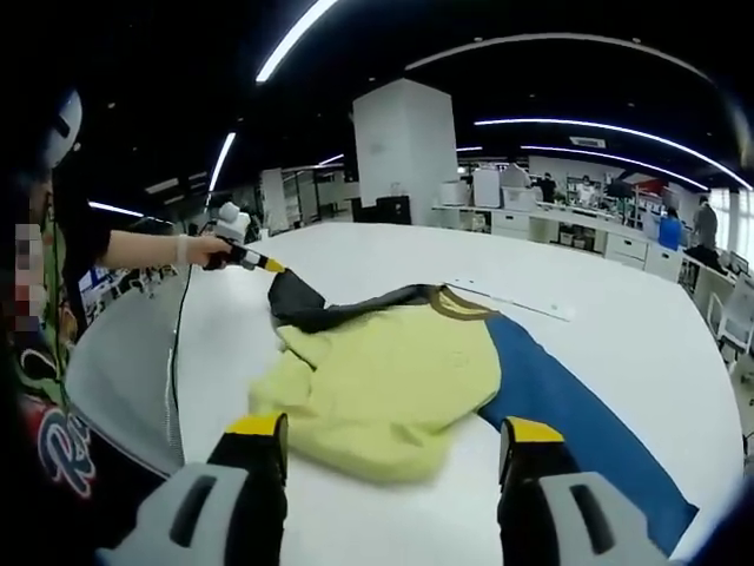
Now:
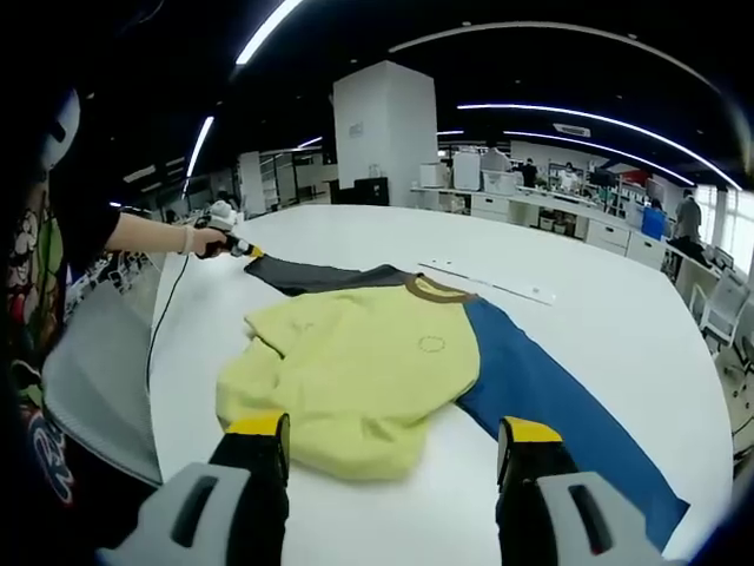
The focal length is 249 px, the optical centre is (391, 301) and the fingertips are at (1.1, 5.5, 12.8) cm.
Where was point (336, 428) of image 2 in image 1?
[367, 434]
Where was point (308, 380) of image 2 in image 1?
[339, 390]
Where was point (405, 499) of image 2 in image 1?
[428, 501]
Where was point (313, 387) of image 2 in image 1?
[345, 396]
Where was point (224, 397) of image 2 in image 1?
[257, 405]
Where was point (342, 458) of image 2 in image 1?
[372, 461]
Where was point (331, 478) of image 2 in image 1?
[361, 480]
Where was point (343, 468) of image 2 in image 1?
[372, 471]
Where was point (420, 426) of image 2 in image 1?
[445, 433]
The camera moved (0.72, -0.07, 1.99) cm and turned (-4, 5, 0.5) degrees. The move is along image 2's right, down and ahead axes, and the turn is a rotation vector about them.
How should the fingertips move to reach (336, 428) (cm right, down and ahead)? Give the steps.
Same point in image 1: (367, 434)
Lens distortion: significant, but it mostly cancels in the depth
With the camera's turn undone = (367, 434) rotated by (4, -5, -0.5) degrees = (347, 414)
Disparity in y = 414 − 428 = -14 px
Pixels from centre = 414 − 301 = 113 px
Depth = (focal length × move down − pixels from centre × move ahead) / disparity = (249 × (-0.07) − 113 × 1.99) / (-14) = (-17.43 − 224.87) / (-14) = -242.3 / (-14) = 17.3 cm
Right of the camera ≈ -4.3 cm
Down from the camera ≈ 9.9 cm
Offset = (right, down, depth) − fingertips = (-4.3, 9.9, 17.3) − (1.1, 5.5, 12.8) = (-5.4, 4.4, 4.5) cm
Would the fingertips close on that exact spot? no
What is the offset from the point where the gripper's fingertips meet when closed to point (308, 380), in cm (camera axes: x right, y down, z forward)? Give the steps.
Same point in image 1: (339, 390)
Lens distortion: too large to triangulate
Depth ≈ 23.1 cm
Right of the camera ≈ -8.3 cm
Down from the camera ≈ 7.8 cm
Offset = (right, down, depth) − fingertips = (-8.3, 7.8, 23.1) − (1.1, 5.5, 12.8) = (-9.4, 2.3, 10.3) cm
Would the fingertips close on that exact spot? no
